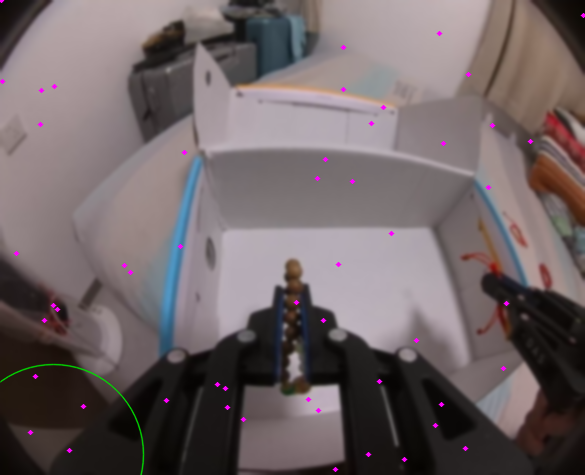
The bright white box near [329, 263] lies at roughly 26.5 cm from the camera.
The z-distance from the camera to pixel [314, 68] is 69.0 cm.
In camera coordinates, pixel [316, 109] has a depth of 37.0 cm.
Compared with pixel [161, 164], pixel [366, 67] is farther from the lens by 46.7 cm.
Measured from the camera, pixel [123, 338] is 62.3 cm away.
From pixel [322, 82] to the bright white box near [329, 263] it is 71.2 cm.
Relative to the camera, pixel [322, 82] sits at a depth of 65.5 cm.
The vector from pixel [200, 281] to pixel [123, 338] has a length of 80.2 cm.
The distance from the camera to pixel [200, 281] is 17.4 cm.
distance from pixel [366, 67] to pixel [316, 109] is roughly 80.1 cm
